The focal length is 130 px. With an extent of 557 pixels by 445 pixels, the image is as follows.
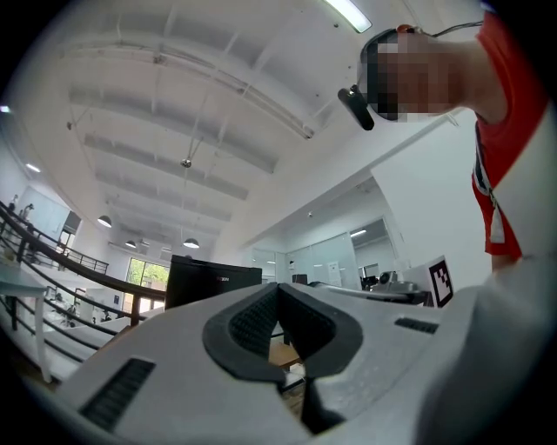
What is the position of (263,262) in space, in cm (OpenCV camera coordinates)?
(-49.7, 131.3, 428.6)

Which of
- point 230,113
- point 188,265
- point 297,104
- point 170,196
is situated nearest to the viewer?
point 188,265

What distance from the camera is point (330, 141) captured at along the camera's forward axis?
168.6 cm

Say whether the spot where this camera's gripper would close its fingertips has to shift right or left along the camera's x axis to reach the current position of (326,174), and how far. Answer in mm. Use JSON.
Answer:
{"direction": "right", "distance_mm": 648}

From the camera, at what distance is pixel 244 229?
11.439 ft

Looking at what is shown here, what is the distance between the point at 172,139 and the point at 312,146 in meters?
2.877

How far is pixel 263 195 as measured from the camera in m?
3.026

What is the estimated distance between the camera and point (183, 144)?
7.365ft

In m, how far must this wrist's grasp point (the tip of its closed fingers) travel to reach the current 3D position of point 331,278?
3.596

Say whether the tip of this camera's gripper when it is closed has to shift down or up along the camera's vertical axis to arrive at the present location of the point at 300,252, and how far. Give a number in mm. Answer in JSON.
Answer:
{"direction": "down", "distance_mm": 911}

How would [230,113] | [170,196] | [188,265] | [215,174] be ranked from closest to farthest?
[188,265] < [230,113] < [215,174] < [170,196]

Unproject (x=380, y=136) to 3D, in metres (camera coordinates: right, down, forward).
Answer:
(1.138, -0.970, 1.070)

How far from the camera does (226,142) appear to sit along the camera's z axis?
231.4cm

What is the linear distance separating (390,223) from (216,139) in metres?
3.991

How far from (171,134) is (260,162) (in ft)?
6.703

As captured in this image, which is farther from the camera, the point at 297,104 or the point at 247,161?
the point at 247,161

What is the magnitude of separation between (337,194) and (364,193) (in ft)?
6.224

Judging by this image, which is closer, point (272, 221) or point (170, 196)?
point (272, 221)

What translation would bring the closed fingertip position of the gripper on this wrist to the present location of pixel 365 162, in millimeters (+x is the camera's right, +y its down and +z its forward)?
(954, -725, 1090)

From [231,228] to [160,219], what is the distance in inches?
126.57

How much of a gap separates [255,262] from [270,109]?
12.901ft

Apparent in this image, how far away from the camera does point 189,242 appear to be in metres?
3.777

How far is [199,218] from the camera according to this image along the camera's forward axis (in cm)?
466.8

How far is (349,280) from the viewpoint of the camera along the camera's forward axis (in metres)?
2.746

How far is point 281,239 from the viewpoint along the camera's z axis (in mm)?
4770

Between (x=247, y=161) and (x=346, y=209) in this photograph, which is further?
(x=346, y=209)

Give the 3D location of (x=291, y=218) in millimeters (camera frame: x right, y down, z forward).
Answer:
(236, -78, 2200)
